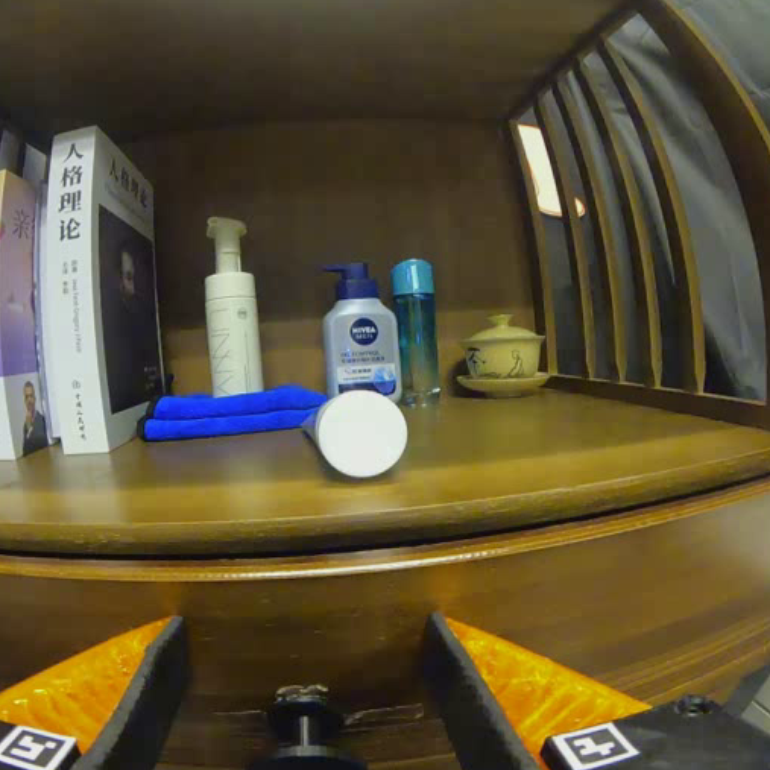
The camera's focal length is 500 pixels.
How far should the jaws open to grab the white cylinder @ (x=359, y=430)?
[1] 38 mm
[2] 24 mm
[1]
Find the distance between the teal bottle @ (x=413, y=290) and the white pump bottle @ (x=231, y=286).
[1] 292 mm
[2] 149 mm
[2]
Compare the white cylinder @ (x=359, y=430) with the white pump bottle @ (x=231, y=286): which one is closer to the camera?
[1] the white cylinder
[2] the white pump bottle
[1]
